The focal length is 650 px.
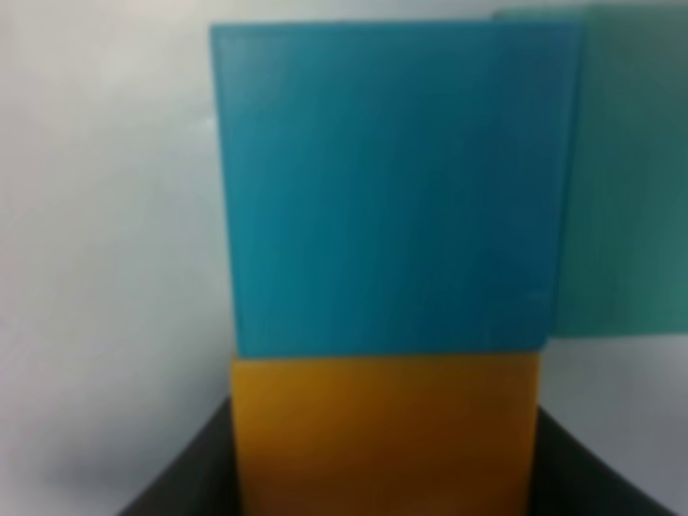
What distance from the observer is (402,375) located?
8.9 cm

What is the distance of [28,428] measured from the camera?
0.432ft

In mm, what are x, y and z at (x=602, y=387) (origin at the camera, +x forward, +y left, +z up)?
(135, -52, -26)

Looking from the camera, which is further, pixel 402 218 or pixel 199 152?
pixel 199 152

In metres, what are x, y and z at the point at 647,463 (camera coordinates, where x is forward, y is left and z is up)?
(0.089, -0.040, -0.027)

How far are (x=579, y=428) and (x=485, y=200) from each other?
42 mm

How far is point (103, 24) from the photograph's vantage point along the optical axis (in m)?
0.106

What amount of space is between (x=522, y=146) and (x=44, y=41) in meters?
0.078

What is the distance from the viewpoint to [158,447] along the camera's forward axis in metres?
0.096

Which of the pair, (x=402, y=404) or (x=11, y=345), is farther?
(x=11, y=345)

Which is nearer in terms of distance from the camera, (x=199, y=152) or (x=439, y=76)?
(x=439, y=76)

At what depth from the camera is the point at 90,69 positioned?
109 millimetres

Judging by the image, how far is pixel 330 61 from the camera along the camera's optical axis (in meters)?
0.077

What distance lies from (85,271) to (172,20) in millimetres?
48

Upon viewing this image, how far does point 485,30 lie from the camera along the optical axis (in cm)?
7.7

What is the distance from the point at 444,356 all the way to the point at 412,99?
34mm

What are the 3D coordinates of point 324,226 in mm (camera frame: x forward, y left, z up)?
(80, 3, 4)

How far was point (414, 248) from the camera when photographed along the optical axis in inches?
3.22

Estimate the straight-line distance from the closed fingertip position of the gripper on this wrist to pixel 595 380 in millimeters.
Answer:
51

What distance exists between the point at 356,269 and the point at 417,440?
2.8cm

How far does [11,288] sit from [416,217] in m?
0.082

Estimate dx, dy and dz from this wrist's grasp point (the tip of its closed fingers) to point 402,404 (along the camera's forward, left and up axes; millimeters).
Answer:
(-30, -5, 10)

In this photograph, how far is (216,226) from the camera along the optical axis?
0.121 meters

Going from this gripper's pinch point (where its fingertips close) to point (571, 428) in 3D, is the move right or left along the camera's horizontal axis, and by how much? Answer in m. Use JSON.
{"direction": "right", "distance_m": 0.032}
